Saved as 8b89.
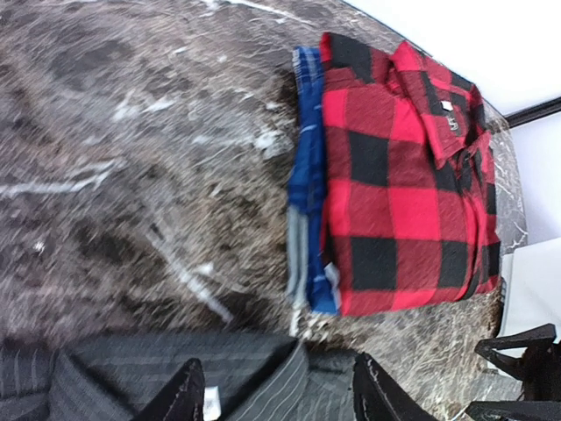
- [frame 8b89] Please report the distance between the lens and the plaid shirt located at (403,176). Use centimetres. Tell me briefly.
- Looks like 20.4 cm.
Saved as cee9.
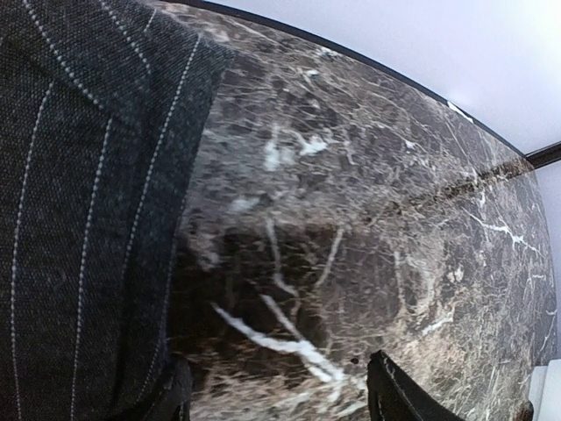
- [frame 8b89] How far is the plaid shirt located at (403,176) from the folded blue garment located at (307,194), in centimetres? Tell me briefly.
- It comes to 7.3 cm.
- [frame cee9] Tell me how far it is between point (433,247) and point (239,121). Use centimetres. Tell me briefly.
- About 15.8 cm apart.
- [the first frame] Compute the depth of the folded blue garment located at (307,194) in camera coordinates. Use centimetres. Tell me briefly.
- The depth is 21.6 cm.
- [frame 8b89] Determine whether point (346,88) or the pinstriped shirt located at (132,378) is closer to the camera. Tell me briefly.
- Pretty sure it's the pinstriped shirt located at (132,378).
